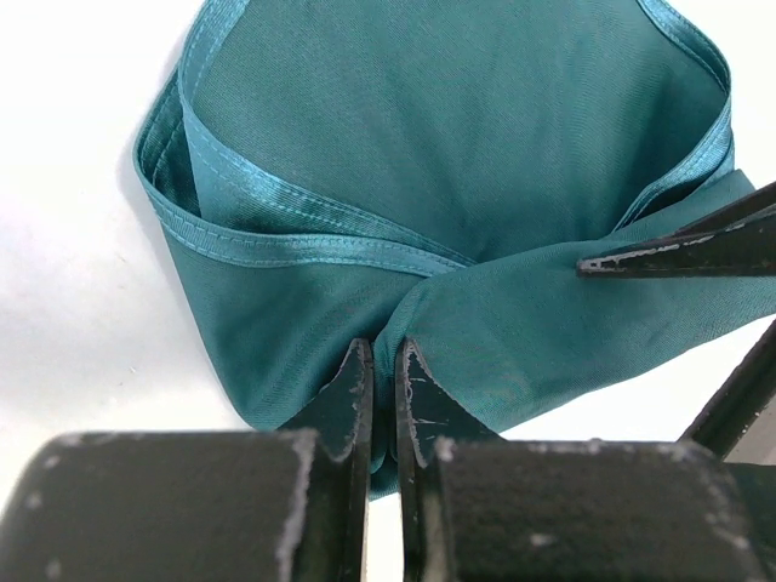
Tell me whether the teal napkin at (x=461, y=146) is left or right of the end effector.
Going by the photo, right.
find the forward offset of the teal napkin at (x=461, y=146) from the fingertips along the approach axis
I'd say 6.2 cm.
